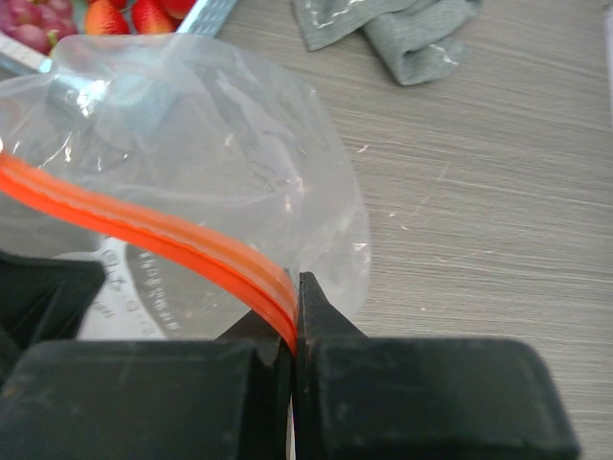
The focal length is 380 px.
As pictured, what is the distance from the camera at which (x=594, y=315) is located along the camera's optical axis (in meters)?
0.405

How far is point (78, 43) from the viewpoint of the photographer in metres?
0.263

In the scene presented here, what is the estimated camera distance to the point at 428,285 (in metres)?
0.368

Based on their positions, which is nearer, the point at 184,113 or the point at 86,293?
the point at 86,293

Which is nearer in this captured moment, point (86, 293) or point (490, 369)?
point (490, 369)

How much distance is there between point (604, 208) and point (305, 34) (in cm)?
39.6

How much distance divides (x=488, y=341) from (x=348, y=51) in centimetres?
41.8

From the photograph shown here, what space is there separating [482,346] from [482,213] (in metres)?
0.404

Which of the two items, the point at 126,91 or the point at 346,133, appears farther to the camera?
the point at 346,133

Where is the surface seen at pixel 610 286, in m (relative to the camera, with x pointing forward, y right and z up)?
(0.417, 0.346, -0.058)

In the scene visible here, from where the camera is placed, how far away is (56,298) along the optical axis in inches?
7.14

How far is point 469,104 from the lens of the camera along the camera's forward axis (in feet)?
1.379

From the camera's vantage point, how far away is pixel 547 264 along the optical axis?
0.403m

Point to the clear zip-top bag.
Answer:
(211, 163)

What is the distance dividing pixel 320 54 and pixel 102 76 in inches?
8.52

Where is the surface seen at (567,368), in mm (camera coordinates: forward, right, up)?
(386, 276, -139)

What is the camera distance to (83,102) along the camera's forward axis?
0.867 feet

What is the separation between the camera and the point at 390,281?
360mm
